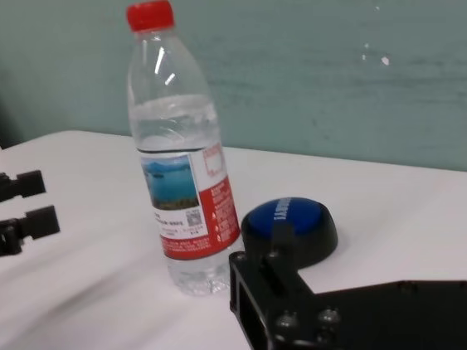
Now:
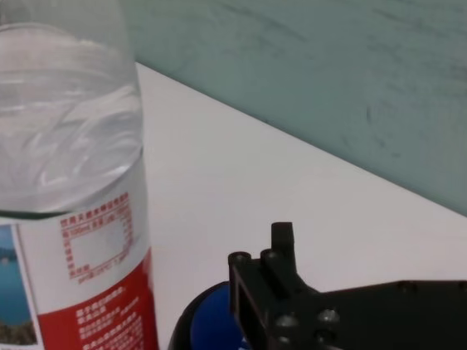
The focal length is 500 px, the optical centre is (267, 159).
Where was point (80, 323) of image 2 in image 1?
[212, 195]
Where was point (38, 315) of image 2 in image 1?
[199, 192]
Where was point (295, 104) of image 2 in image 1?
[267, 130]
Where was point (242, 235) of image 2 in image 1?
[257, 201]
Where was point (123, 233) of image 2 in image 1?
[220, 159]
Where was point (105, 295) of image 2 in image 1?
[219, 184]
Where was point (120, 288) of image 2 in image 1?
[223, 183]
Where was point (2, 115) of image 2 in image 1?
[179, 115]
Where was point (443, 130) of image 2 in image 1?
[357, 117]
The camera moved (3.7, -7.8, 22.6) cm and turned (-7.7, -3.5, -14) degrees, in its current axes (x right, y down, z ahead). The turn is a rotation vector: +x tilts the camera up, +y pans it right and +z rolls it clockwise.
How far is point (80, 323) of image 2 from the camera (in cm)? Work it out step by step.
Match in image 1: (212, 195)
Lens distortion: small
Corrected for the turn = (212, 195) rotated by (7.7, 3.5, 14) degrees = (244, 118)
Disparity in y = 118 − 323 = -205 px
Pixels from centre = 118 − 159 = -41 px
Depth = (focal length × move down − pixels from centre × move ahead) ÷ disparity = (500 × (-7.8) − (-41) × 22.6) ÷ (-205) = (-3900 − (-926.6)) ÷ (-205) = -2973.4 ÷ (-205) = 14.5 cm
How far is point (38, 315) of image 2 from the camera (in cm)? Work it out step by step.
Match in image 1: (199, 192)
Lens distortion: small
Corrected for the turn = (199, 192) rotated by (7.7, 3.5, 14) degrees = (232, 112)
Disparity in y = 112 − 315 = -203 px
Pixels from centre = 112 − 159 = -47 px
Depth = (focal length × move down − pixels from centre × move ahead) ÷ disparity = (500 × (-7.8) − (-47) × 22.6) ÷ (-203) = (-3900 − (-1062.2)) ÷ (-203) = -2837.8 ÷ (-203) = 14.0 cm
